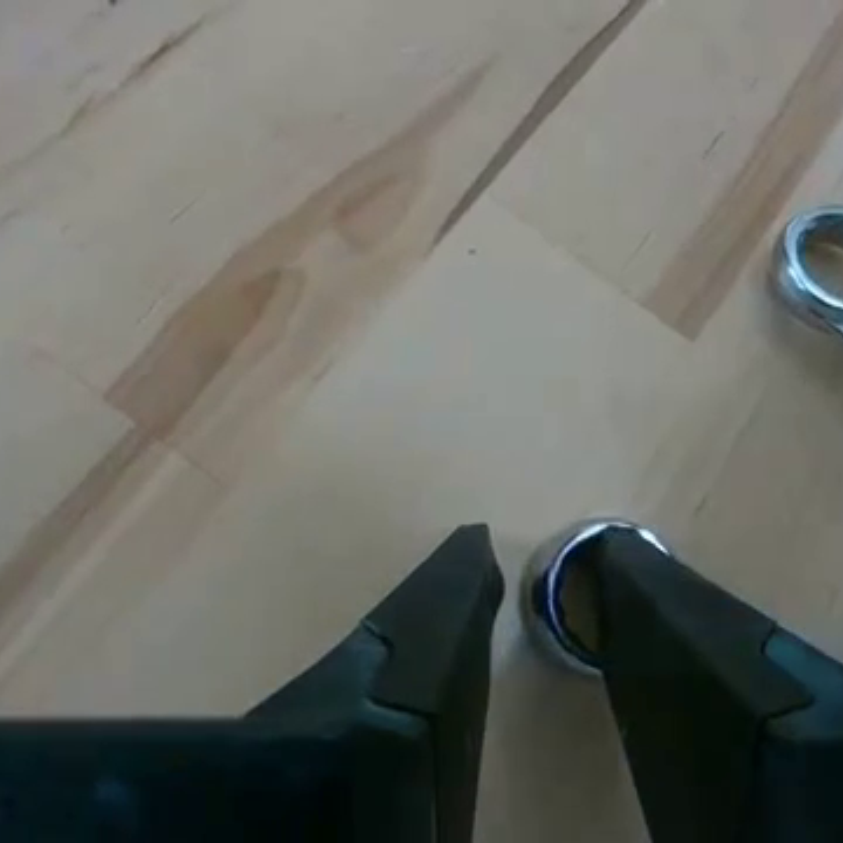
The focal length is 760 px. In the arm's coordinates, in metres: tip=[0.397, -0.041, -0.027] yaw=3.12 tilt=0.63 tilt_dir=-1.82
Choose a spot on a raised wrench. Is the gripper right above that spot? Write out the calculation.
Raised wrench: at (591, 581)
Going straight down, the gripper lands at: (535, 564)
Gap right in the image ≈ 0.006 m
Gap up in the image ≈ -0.003 m
Image right, in the arm's axes = (cos(yaw), sin(yaw)) = (cos(3.12), sin(3.12)) = (-1.000, 0.022)
Image up, in the arm's axes = (-sin(yaw), cos(yaw)) = (-0.022, -1.000)
Move = gap right × image right + gap up × image up = 0.006 × (-1.000, 0.022) + (-0.003) × (-0.022, -1.000) = (-0.006, 0.003) m
New position = tip + move = (0.397, -0.041) + (-0.006, 0.003) = (0.391, -0.038) m
Length of the move = √((-0.006)² + 0.003²) = 0.007 m
Lined up (within 0.02 m)? 0.007 < 0.02, so yes
